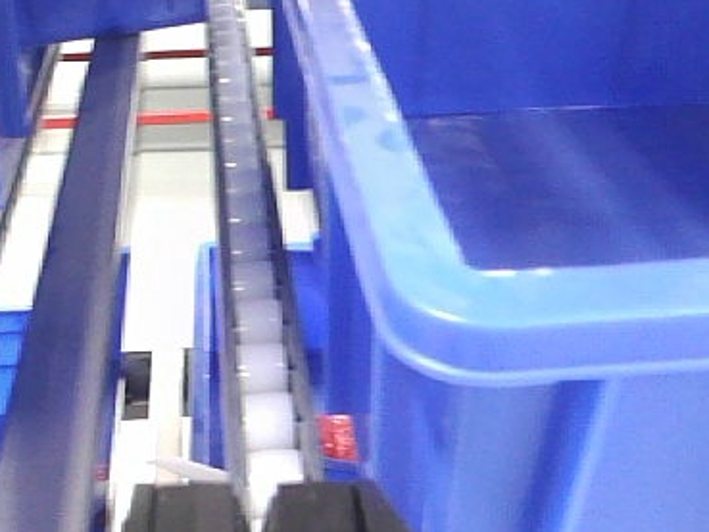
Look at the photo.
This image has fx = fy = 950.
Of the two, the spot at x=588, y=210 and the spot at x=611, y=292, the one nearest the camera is the spot at x=611, y=292.
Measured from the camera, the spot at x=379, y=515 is 101mm away.
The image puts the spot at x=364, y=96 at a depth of 256mm.
